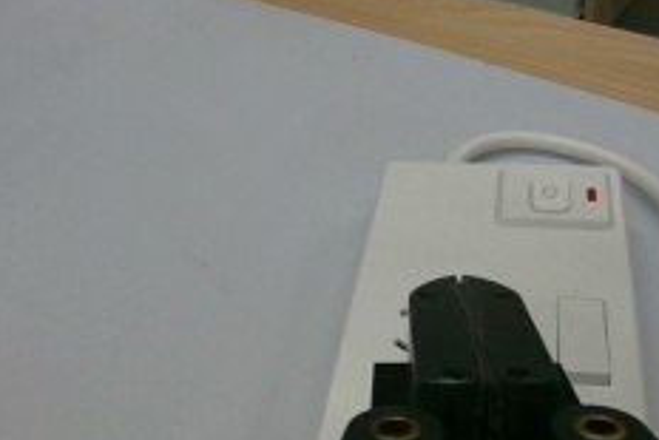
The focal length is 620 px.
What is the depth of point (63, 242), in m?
0.26
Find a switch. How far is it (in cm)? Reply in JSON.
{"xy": [583, 339], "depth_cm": 17.5}
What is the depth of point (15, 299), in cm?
24.2
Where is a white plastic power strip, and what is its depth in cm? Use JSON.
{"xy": [515, 225], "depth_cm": 20.6}
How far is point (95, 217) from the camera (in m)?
0.27
